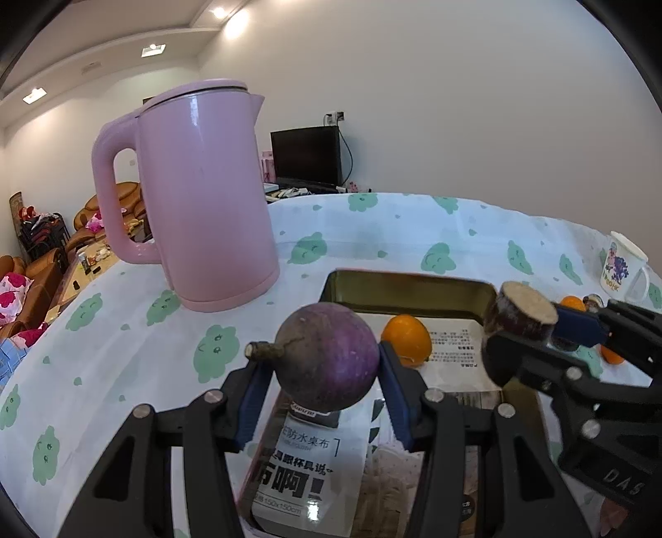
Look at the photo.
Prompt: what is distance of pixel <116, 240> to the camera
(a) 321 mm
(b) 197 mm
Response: b

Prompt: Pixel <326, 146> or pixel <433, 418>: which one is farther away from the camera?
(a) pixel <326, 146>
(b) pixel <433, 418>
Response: a

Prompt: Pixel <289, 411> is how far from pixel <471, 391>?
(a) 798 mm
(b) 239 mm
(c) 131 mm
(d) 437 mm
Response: c

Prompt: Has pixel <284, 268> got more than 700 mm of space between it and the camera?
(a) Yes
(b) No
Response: b

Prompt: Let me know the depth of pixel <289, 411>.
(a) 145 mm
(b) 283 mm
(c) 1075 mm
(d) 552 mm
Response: a

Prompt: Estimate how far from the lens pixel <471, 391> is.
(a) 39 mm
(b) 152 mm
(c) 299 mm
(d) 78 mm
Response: b

